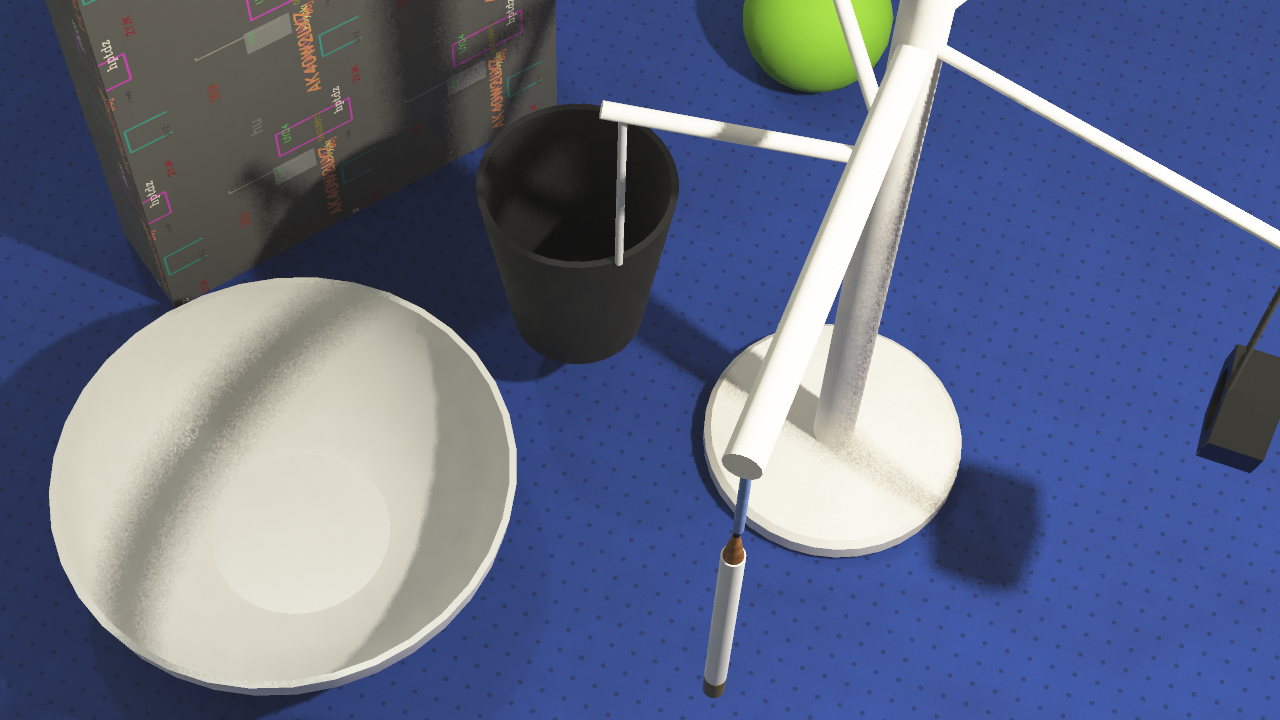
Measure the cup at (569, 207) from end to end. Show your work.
True size ≈ 11.1 cm
Endpoints: (529, 345), (599, 111)
Apparent size = √((599 − 529)² + (345 − 111)²) = 244 px
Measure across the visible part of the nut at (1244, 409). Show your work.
True size ≈ 4.3 cm
Endpoints: (1226, 465), (1263, 352)
Apparent size = √((1263 − 1226)² + (465 − 352)²) = 119 px
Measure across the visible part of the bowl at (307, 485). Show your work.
True size ≈ 19.6 cm
Endpoints: (49, 492), (515, 480)
Apparent size = √((515 − 49)² + (492 − 480)²) = 466 px
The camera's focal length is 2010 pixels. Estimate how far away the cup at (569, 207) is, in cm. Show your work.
Depth = focal length × true size ÷ apparent size = 2010 × 11.1 ÷ 244 = 91.4 cm
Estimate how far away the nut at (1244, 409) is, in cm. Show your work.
Depth = focal length × true size ÷ apparent size = 2010 × 4.3 ÷ 119 = 72.6 cm
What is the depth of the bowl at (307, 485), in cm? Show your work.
Depth = focal length × true size ÷ apparent size = 2010 × 19.6 ÷ 466 = 84.5 cm
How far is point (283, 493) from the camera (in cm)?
91.3
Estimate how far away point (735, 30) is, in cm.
106.7
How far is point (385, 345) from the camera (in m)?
0.918
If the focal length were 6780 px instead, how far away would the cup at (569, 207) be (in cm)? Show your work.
Depth = focal length × true size ÷ apparent size = 6780 × 11.1 ÷ 244 = 308.4 cm
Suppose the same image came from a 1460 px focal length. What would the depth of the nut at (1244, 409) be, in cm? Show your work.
Depth = focal length × true size ÷ apparent size = 1460 × 4.3 ÷ 119 = 52.8 cm
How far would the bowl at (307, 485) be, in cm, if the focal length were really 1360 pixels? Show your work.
Depth = focal length × true size ÷ apparent size = 1360 × 19.6 ÷ 466 = 57.2 cm
